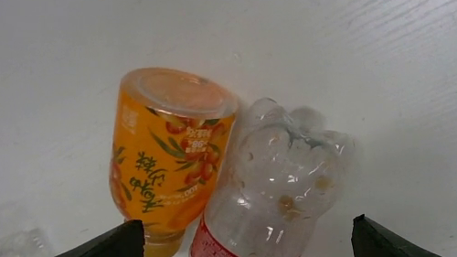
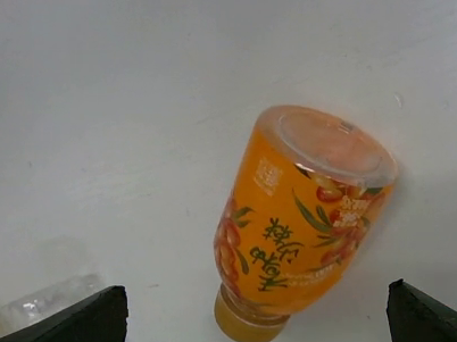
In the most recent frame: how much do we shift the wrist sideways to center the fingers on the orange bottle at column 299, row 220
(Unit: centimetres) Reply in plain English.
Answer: Roughly 1.6 centimeters to the right for the orange bottle at column 299, row 220.
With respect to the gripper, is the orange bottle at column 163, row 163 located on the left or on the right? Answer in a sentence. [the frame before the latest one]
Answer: Pretty sure it's left.
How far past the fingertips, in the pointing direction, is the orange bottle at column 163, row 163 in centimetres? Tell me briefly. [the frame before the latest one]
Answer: Approx. 4.2 centimeters.
